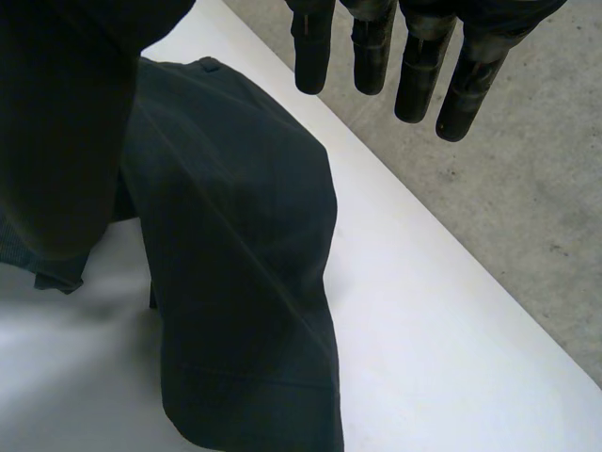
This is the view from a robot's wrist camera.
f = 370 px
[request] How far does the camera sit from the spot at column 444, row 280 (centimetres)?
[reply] approx. 50.9 cm
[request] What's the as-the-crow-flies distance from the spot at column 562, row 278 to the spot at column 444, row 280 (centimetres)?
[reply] approx. 25.3 cm
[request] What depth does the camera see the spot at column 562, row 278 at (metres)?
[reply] approx. 0.604 m
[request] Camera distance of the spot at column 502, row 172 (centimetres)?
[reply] approx. 62.0 cm
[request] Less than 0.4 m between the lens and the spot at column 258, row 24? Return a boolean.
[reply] false
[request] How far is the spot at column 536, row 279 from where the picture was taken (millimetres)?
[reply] approx. 624 mm
